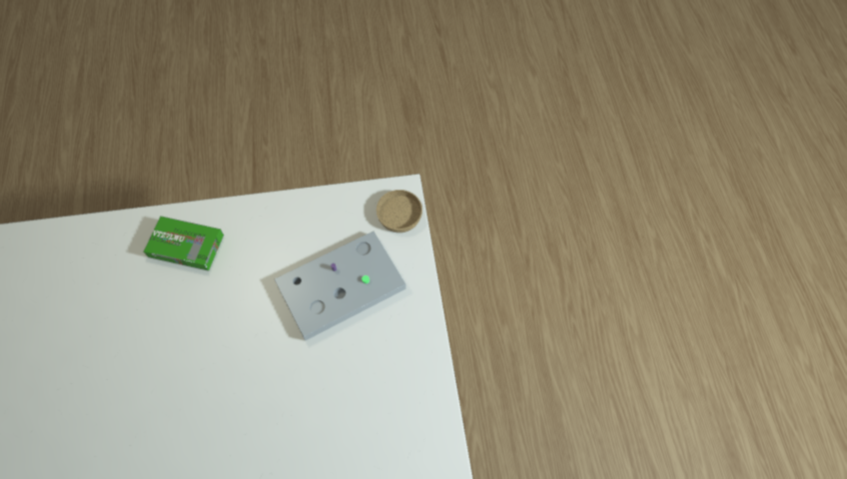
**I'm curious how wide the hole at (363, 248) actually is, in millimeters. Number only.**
24

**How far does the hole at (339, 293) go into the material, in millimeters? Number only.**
11

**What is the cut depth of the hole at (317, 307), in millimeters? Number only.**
4

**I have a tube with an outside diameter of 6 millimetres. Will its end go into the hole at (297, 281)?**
Yes

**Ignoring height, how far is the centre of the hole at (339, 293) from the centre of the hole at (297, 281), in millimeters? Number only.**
70

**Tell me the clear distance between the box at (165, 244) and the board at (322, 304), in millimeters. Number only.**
112

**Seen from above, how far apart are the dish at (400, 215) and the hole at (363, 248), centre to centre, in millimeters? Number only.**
93

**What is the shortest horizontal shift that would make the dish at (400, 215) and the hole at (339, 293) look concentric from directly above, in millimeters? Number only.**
176

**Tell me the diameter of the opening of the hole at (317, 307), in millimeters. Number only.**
23

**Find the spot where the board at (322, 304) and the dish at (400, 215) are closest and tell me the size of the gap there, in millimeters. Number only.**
20

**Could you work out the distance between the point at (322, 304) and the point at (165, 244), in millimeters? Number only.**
274

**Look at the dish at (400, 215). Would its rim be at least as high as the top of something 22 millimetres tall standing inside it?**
No

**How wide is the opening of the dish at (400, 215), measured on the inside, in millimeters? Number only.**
73

